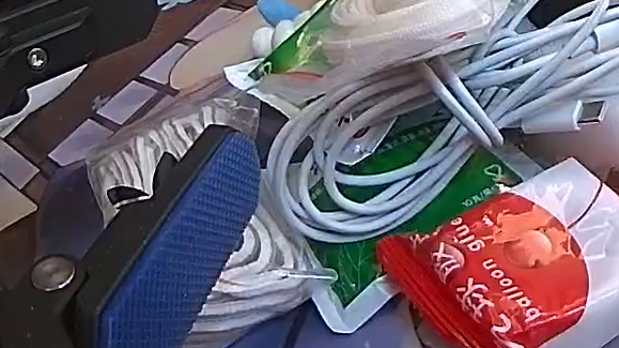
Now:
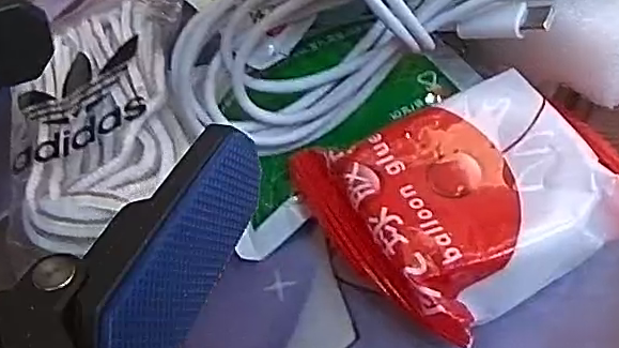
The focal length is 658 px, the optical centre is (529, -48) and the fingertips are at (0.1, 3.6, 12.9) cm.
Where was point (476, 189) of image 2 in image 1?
[547, 260]
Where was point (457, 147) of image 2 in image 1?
[529, 225]
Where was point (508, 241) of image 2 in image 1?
[579, 300]
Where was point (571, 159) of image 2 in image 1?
out of view
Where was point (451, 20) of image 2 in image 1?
[517, 118]
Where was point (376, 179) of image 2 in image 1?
[461, 255]
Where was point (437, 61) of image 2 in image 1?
[502, 155]
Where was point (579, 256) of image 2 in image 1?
out of view
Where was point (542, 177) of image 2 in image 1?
[604, 247]
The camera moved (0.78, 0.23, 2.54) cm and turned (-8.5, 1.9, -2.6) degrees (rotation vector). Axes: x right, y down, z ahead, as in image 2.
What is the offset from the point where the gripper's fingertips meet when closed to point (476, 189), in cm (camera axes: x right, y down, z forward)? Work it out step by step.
In image 1: (547, 260)
Lens distortion: too large to triangulate
Depth ≈ 13.1 cm
Right of the camera ≈ -1.1 cm
Down from the camera ≈ 5.0 cm
Offset = (right, down, depth) - fingertips = (-1.1, 5.0, 13.1) - (0.1, 3.6, 12.9) = (-1.2, 1.4, 0.2) cm
If I closed now, would that point be between the fingertips? maybe
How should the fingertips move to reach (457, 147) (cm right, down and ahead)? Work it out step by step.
In image 1: (529, 225)
Lens distortion: large, but it mostly cancels out here
Corrected for the turn = (529, 225) rotated by (8.5, -1.9, 2.6) degrees = (498, 116)
Shift in x = 498 - 457 = 41 px
Pixels from centre = 498 - 529 = -31 px
Depth = (focal length × move right - pixels from centre × move ahead) / shift = (658 × 0.78 - (-31) × 2.54) / 41 = (513.24 - (-78.74)) / 41 = 591.98 / 41 = 14.4 cm
Right of the camera = (x - centre x) × depth / focal length = (457 - 529) × 14.4 / 658 = -1.6 cm
Down from the camera = (y - centre y) × depth / focal length = (147 - (-48)) × 14.4 / 658 = 4.3 cm
Offset = (right, down, depth) - fingertips = (-1.6, 4.3, 14.4) - (0.1, 3.6, 12.9) = (-1.7, 0.7, 1.5) cm
If I closed now, would that point be between the fingertips? maybe
